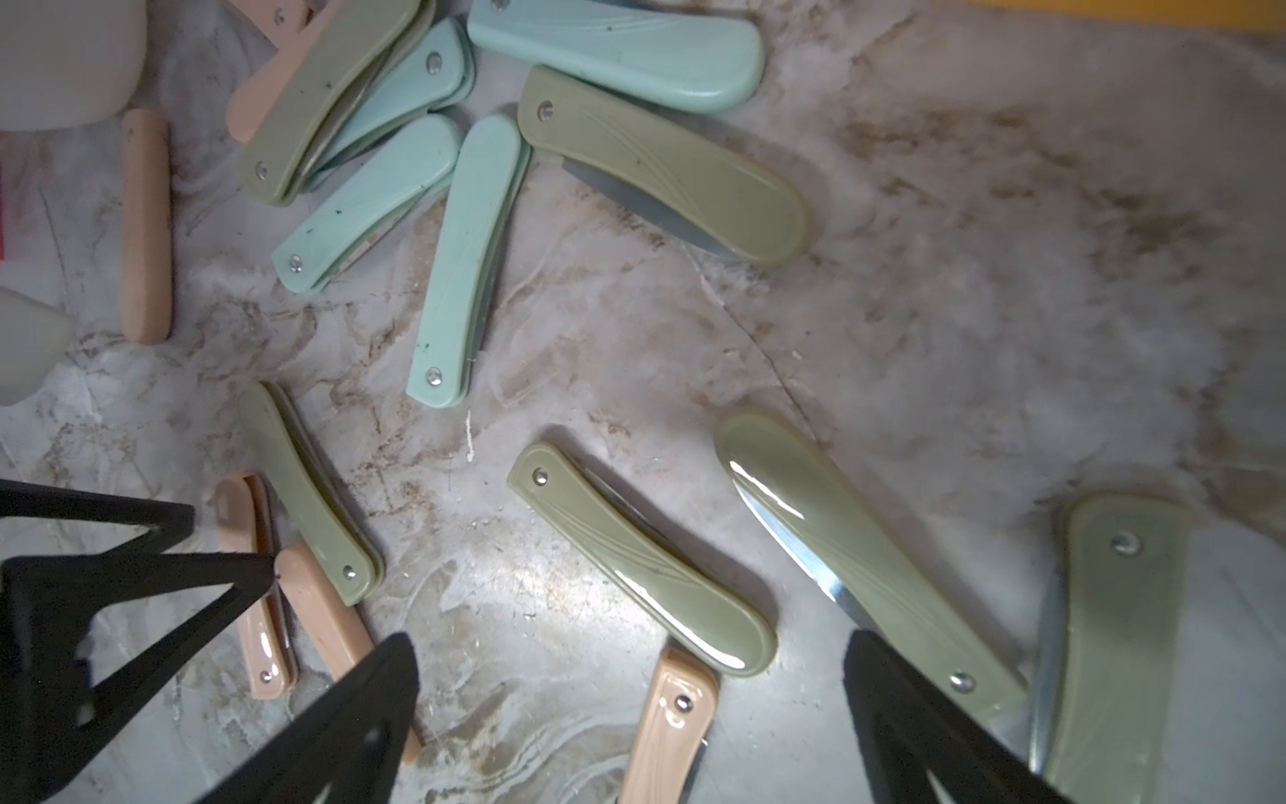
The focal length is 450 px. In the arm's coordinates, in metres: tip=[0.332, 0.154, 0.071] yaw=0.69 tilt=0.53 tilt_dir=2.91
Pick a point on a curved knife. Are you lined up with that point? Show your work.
Curved knife: pixel (717, 626)
Spot straight below the gripper: (685, 569)
Gap right in the picture ≈ 0.009 m
Gap up in the picture ≈ -0.015 m
Picture right, in the arm's axes = (cos(yaw), sin(yaw)) = (cos(0.69), sin(0.69)) = (0.771, 0.637)
Picture up, in the arm's axes = (-sin(yaw), cos(yaw)) = (-0.637, 0.771)
Move = gap right · picture right + gap up · picture up = 0.009 · (0.771, 0.637) + (-0.015) · (-0.637, 0.771) = (0.016, -0.006) m
New position = tip + move = (0.332, 0.154) + (0.016, -0.006) = (0.348, 0.148) m
Distance to move = √(0.016² + (-0.006)²) = 0.017 m
Lined up (within 0.02 m)? 0.017 < 0.02, so yes
